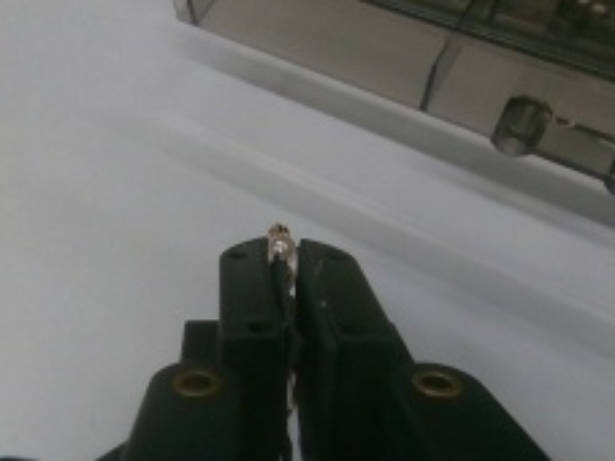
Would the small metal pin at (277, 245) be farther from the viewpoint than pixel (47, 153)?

No.

